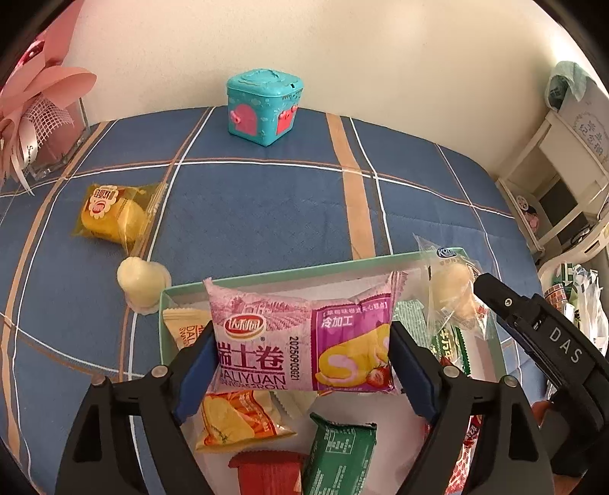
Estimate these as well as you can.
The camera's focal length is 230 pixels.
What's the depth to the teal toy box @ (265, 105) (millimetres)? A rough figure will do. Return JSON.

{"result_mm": 210}

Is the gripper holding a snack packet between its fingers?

Yes, the gripper is holding a snack packet.

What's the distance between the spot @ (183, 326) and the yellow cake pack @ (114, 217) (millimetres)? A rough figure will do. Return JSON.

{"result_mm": 111}

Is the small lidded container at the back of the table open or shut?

The container is shut.

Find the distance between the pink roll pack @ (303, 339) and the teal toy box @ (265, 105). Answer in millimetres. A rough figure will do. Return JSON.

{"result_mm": 238}

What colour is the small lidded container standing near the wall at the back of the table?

Turquoise blue with pink

